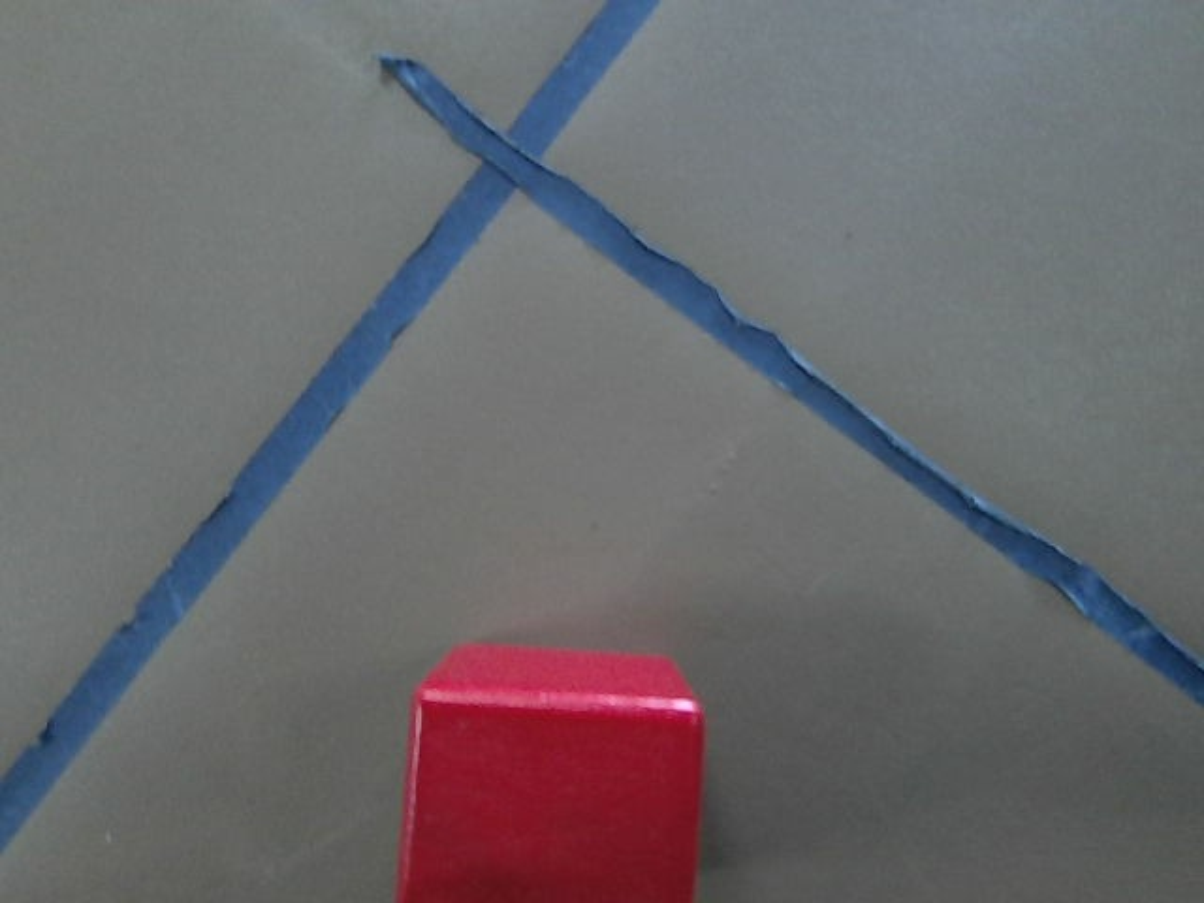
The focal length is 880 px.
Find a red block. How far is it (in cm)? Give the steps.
Pixel: (554, 785)
Opposite edges: (409, 772), (699, 786)
Size in pixels = √((699 − 409)² + (786 − 772)²) = 290 px
Actual size ≈ 4.8 cm
Distance from the camera = focal length × actual size ÷ size in pixels = 880 × 4.8 ÷ 290 = 14.6 cm
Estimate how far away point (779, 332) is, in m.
0.201
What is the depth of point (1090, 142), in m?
0.206
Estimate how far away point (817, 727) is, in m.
0.195
